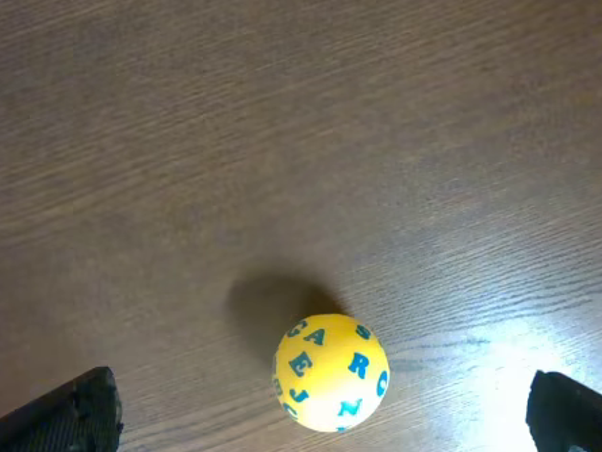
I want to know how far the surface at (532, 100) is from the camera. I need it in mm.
269 millimetres
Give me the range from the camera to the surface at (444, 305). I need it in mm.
286 millimetres
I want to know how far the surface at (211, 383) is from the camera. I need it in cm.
28.8 centimetres
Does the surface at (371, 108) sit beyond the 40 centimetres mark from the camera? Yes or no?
no
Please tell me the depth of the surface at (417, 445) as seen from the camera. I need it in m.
0.300 metres
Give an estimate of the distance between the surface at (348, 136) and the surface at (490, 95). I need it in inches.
3.7 inches
